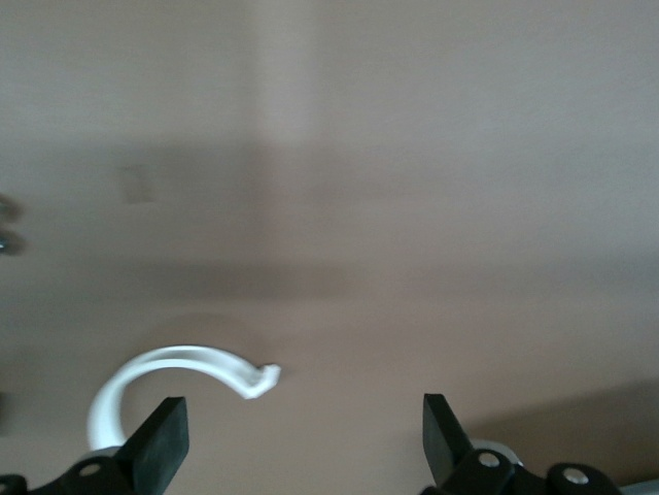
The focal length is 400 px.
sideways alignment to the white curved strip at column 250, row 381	left 6 cm
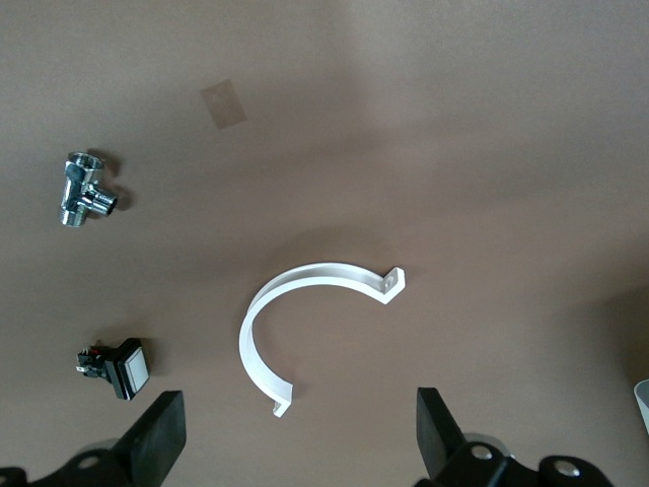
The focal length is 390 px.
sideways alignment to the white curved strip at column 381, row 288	right 6 cm
